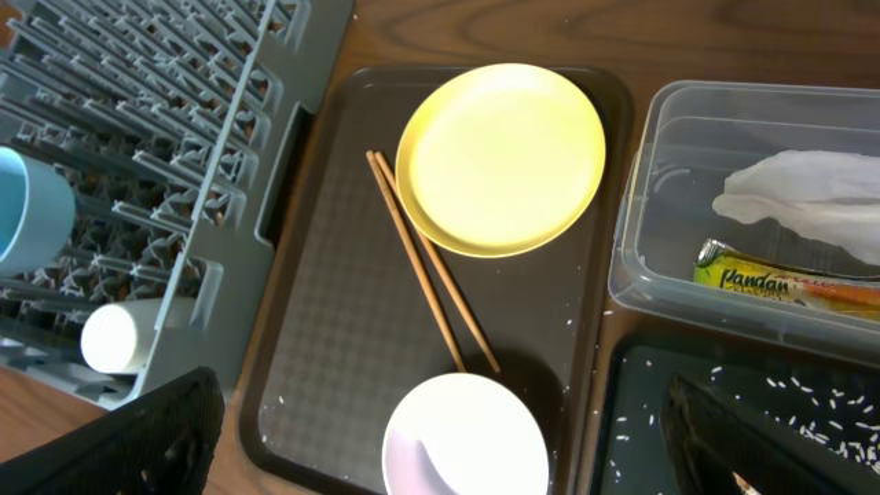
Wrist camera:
the brown tray at pixel (355, 348) L/R: left
gap fingertips the white bowl at pixel (462, 446) (millimetres): 279
the yellow plate at pixel (502, 142) distance to camera (millimetres): 414
the yellow plate at pixel (502, 142) offset left or right (millimetres; count left as positive): -59
